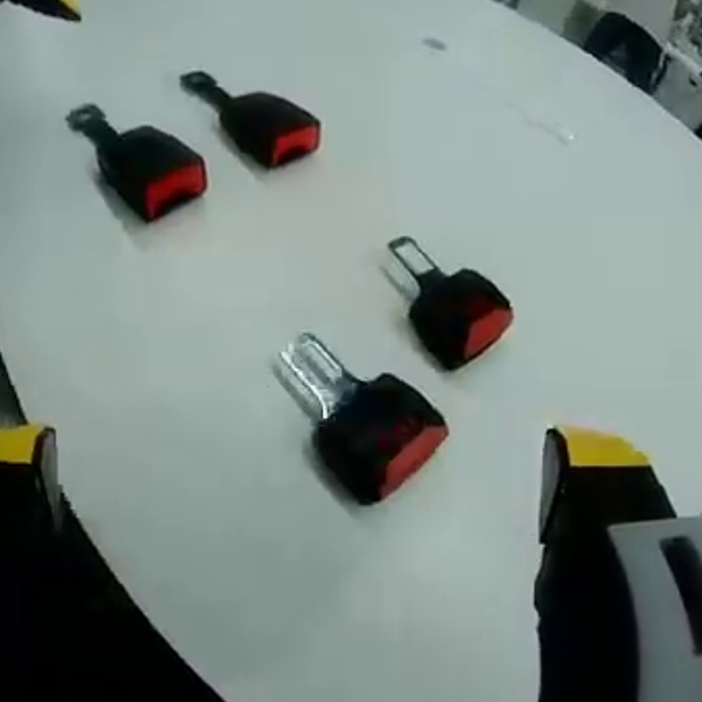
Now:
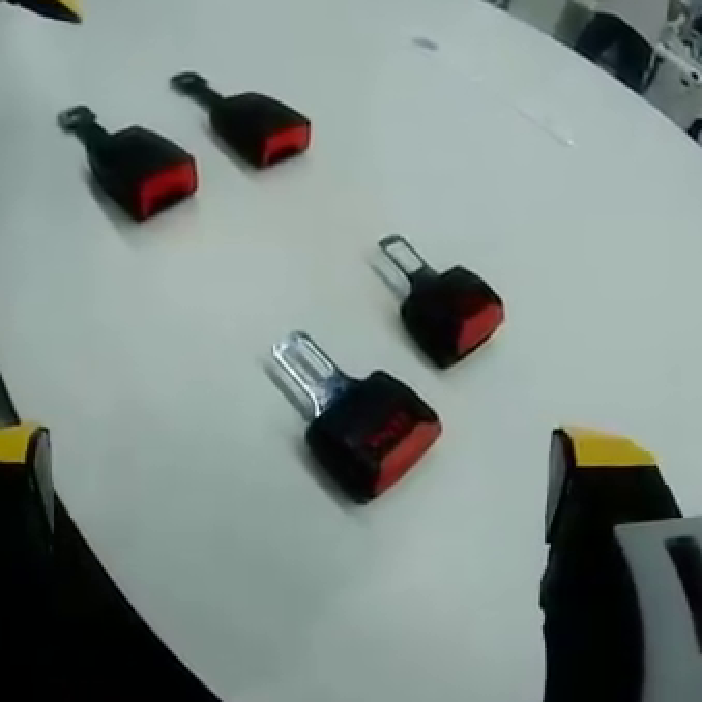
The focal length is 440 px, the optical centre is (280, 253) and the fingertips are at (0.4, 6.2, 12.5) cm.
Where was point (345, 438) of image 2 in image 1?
[352, 441]
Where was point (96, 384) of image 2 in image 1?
[102, 385]
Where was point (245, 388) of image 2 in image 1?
[253, 389]
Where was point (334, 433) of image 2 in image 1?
[341, 436]
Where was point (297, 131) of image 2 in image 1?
[306, 131]
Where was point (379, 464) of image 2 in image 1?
[386, 467]
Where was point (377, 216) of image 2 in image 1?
[387, 216]
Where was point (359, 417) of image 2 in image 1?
[367, 420]
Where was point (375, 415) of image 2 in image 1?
[383, 418]
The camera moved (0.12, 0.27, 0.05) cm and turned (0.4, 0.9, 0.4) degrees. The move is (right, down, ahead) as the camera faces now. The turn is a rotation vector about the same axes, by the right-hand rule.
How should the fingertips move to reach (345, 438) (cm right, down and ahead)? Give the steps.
Same point in image 1: (352, 441)
Lens distortion: too large to triangulate
Depth ≈ 17.9 cm
Right of the camera ≈ 2.8 cm
Down from the camera ≈ 8.1 cm
Offset = (right, down, depth) - fingertips = (2.8, 8.1, 17.9) - (0.4, 6.2, 12.5) = (2.4, 1.9, 5.4) cm
Between the fingers? no
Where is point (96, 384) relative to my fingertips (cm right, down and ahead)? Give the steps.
Same point in image 1: (102, 385)
Lens distortion: too large to triangulate
Depth ≈ 19.7 cm
Right of the camera ≈ -9.1 cm
Down from the camera ≈ 6.5 cm
Offset = (right, down, depth) - fingertips = (-9.1, 6.5, 19.7) - (0.4, 6.2, 12.5) = (-9.5, 0.3, 7.2) cm
Between the fingers? no
